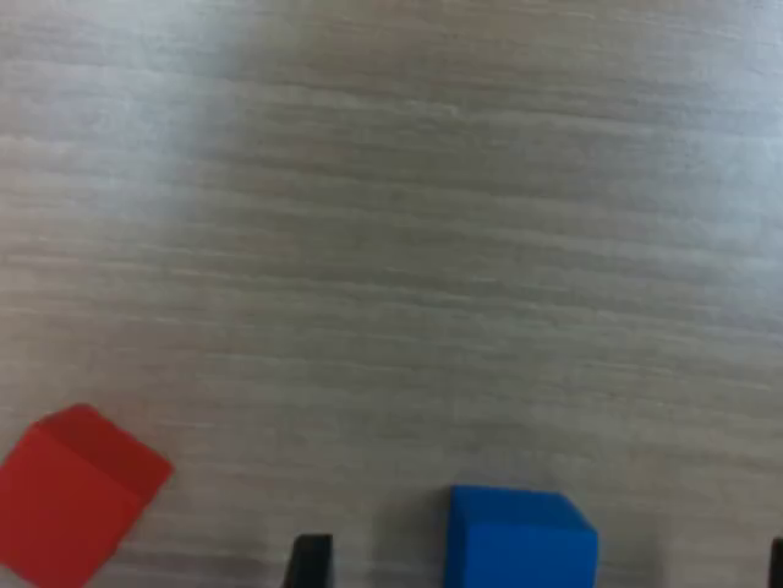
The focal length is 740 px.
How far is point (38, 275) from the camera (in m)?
0.166
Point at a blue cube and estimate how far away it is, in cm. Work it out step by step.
Pixel: (512, 538)
Opposite edges: (448, 537), (597, 537)
Apparent size = 597 - 448 = 149 px
Physical size: about 3.2 cm
Depth = focal length * physical size / apparent size = 740 * 3.2 / 149 = 15.9 cm
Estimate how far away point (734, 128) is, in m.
0.170
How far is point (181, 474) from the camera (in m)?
0.169
